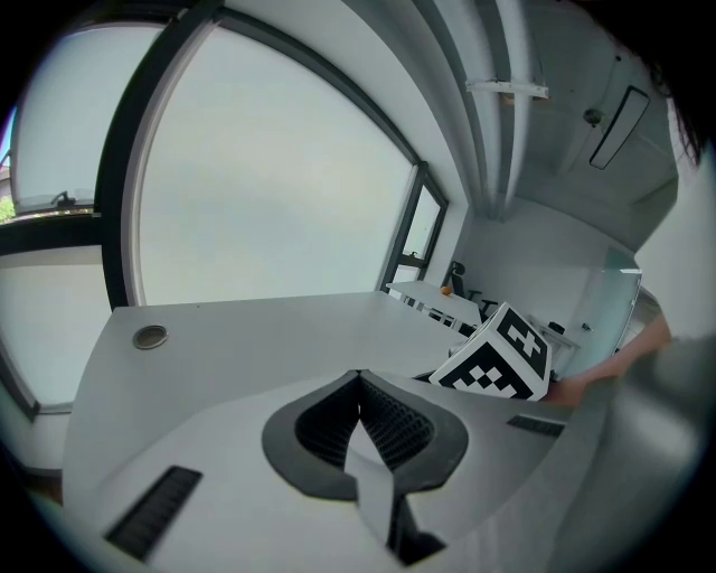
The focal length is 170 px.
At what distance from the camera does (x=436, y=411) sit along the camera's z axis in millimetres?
58

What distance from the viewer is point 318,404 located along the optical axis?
0.069 m

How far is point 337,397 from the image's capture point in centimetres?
8.1

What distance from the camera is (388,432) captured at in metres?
0.073

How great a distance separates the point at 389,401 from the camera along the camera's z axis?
74 millimetres

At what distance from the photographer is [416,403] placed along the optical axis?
0.065 m

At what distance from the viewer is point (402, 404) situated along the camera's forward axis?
0.219 feet

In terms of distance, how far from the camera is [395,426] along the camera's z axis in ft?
0.229

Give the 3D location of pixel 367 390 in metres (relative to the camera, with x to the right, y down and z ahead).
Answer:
(0.005, 0.061, 0.090)

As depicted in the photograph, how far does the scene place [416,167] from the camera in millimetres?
1155
